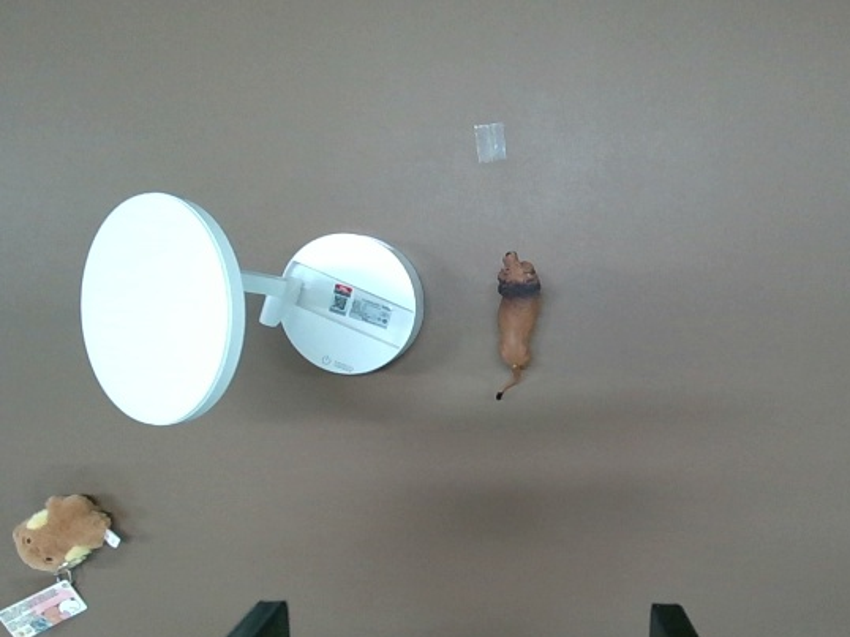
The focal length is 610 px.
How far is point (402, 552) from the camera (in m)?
0.584
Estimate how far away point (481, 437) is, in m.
0.559
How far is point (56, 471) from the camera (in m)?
0.588
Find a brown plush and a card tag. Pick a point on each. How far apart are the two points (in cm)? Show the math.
Brown plush: pixel (57, 538), depth ≈ 56.4 cm
Card tag: pixel (54, 604), depth ≈ 60.9 cm
Gap across the image ≈ 8.6 cm
Depth gap = 60.9 − 56.4 = 4.5 cm
Distance = √(gap across the image² + depth gap²) = √(8.6² + 4.5²) = 9.7 cm
